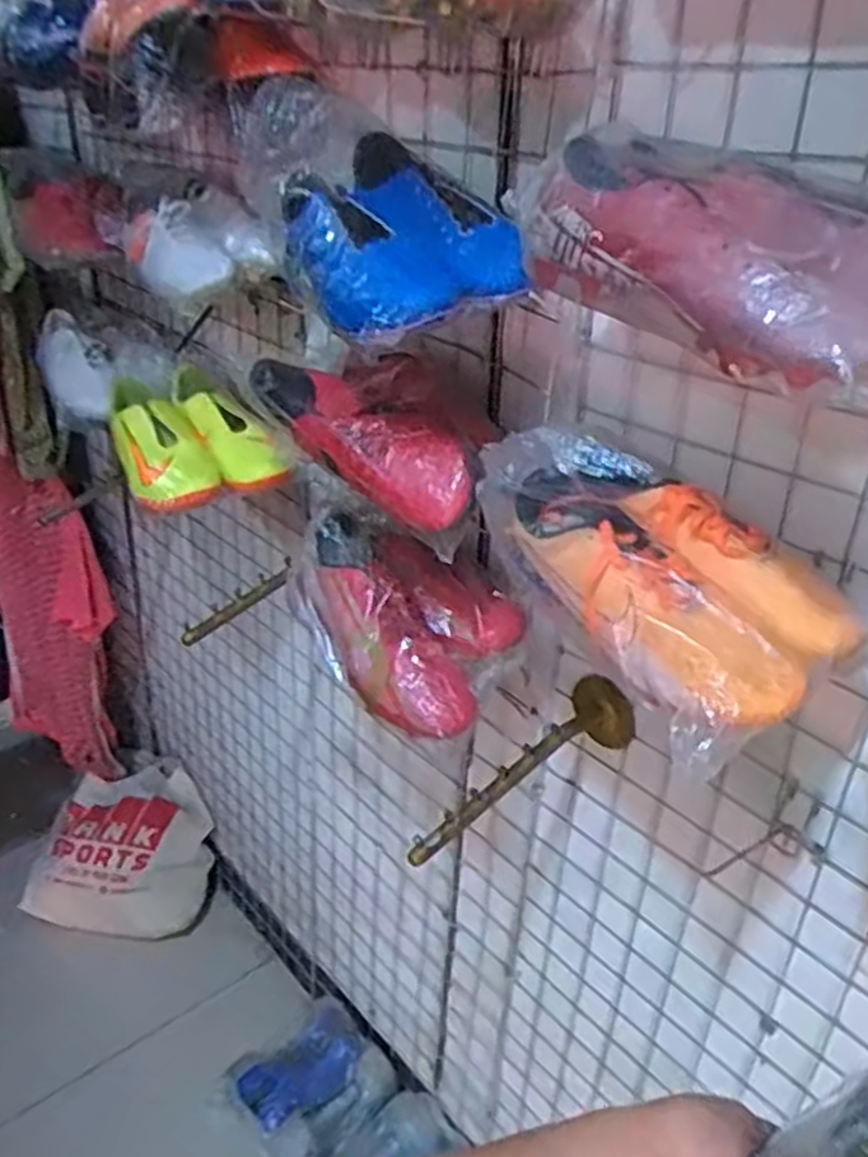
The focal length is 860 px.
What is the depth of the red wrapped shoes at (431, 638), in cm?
82.9
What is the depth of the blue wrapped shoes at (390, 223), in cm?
68.4
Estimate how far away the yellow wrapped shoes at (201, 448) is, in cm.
107.1
